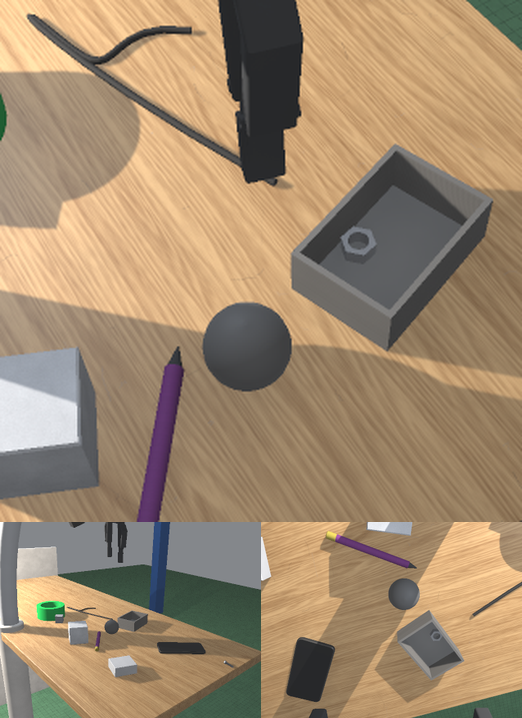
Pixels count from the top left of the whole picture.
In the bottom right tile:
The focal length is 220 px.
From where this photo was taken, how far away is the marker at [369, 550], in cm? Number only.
33
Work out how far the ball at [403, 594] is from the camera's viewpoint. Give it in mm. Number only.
321
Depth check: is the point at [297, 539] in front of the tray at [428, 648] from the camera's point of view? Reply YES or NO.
YES
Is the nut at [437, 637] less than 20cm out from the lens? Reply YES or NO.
NO
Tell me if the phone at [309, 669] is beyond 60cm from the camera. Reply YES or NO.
NO
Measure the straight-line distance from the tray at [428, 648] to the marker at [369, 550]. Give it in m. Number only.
0.21
